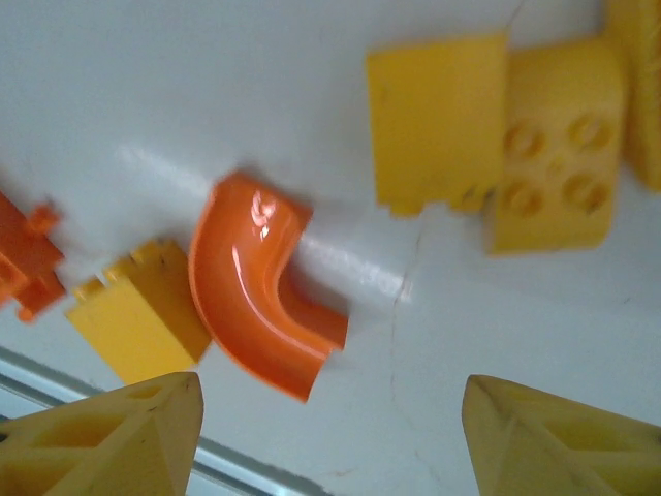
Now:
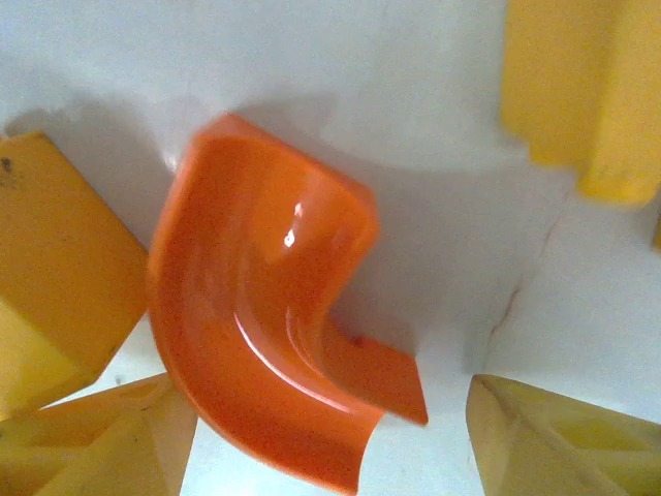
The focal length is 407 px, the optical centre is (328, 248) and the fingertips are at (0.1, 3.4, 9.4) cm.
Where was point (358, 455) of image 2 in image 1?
[312, 378]
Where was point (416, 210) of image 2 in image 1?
[337, 225]
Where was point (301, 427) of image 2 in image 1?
[275, 354]
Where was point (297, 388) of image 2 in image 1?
[273, 329]
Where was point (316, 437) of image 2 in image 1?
[284, 362]
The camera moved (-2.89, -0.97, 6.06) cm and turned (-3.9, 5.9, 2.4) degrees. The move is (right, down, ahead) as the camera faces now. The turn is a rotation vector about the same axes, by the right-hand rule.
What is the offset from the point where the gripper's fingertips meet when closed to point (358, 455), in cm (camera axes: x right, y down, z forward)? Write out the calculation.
In image 1: (312, 378)
Lens distortion: small
Corrected for the turn = (312, 378) rotated by (3.9, -5.9, -2.4) degrees = (275, 350)
Shift in y = 350 - 455 = -105 px
Pixels from centre = 350 - 248 = 102 px
Depth = (focal length × move down - pixels from centre × move ahead) / shift = (407 × (-0.97) - 102 × 6.06) / (-105) = (-394.79 - 618.12) / (-105) = -1012.91 / (-105) = 9.6 cm
Right of the camera = (x - centre x) × depth / focal length = (358 - 328) × 9.6 / 407 = 0.7 cm
Down from the camera = (y - centre y) × depth / focal length = (455 - 248) × 9.6 / 407 = 4.9 cm
Offset = (right, down, depth) - fingertips = (0.7, 4.9, 9.6) - (0.1, 3.4, 9.4) = (0.6, 1.5, 0.2) cm
If I closed now, would that point be between the fingertips? maybe
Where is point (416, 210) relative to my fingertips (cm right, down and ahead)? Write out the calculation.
In image 1: (337, 225)
Lens distortion: small
Corrected for the turn = (337, 225) rotated by (3.9, -5.9, -2.4) degrees = (293, 197)
Shift in x = 293 - 416 = -123 px
Pixels from centre = 293 - 328 = -35 px
Depth = (focal length × move right - pixels from centre × move ahead) / shift = (407 × (-2.89) - (-35) × 6.06) / (-123) = (-1176.23 - (-212.1)) / (-123) = -964.13 / (-123) = 7.8 cm
Right of the camera = (x - centre x) × depth / focal length = (416 - 328) × 7.8 / 407 = 1.7 cm
Down from the camera = (y - centre y) × depth / focal length = (210 - 248) × 7.8 / 407 = -0.7 cm
Offset = (right, down, depth) - fingertips = (1.7, -0.7, 7.8) - (0.1, 3.4, 9.4) = (1.6, -4.1, -1.6) cm
If I closed now, would that point be between the fingertips? no
